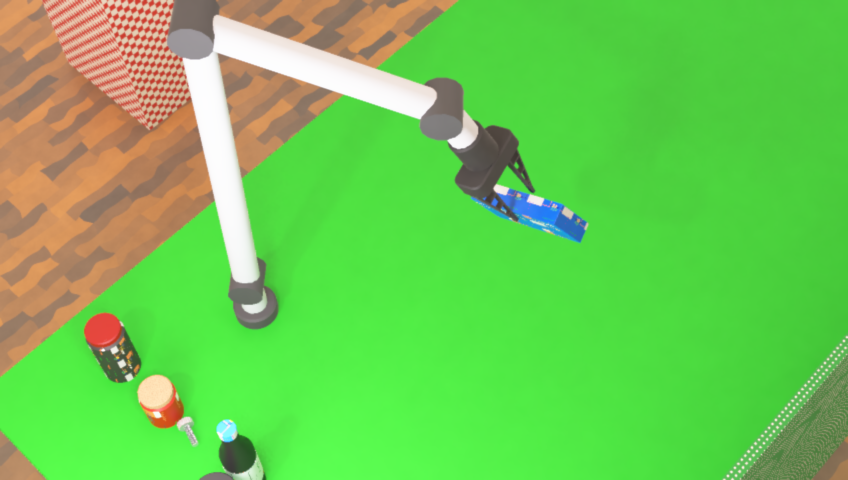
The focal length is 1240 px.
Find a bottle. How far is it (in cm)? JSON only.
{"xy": [238, 454], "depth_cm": 203.5}
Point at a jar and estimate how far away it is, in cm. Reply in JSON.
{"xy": [160, 401], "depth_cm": 217.1}
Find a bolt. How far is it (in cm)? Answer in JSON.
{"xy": [187, 427], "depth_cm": 222.6}
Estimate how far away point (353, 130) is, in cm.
259.4
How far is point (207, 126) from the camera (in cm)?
184.9
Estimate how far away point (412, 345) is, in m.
2.316
